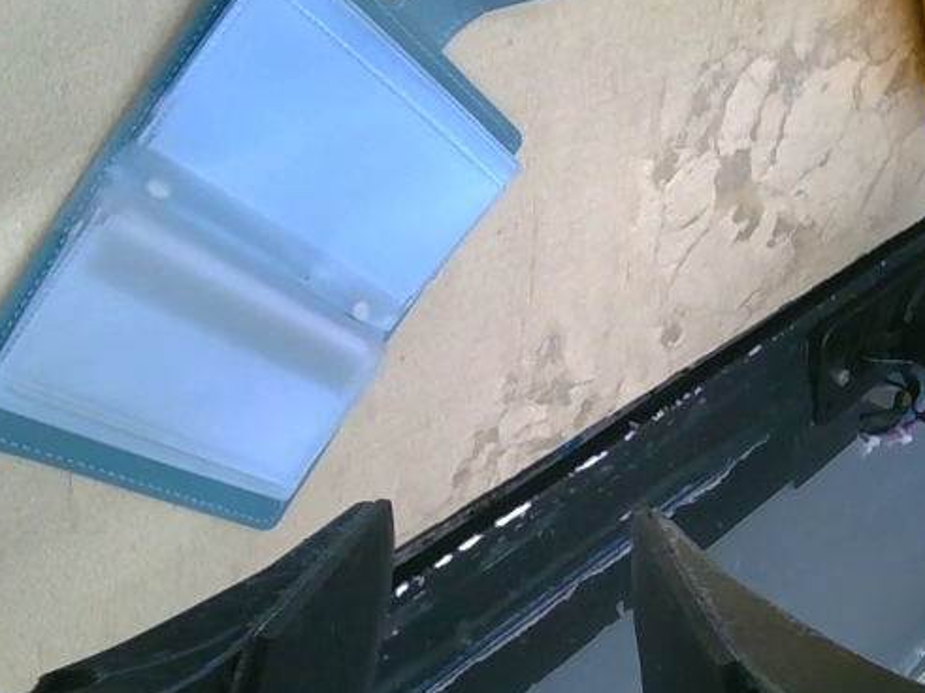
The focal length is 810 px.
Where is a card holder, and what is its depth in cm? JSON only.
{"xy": [298, 174], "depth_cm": 22.3}
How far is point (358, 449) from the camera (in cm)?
28.9
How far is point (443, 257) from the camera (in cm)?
26.3
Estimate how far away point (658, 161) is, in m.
0.33
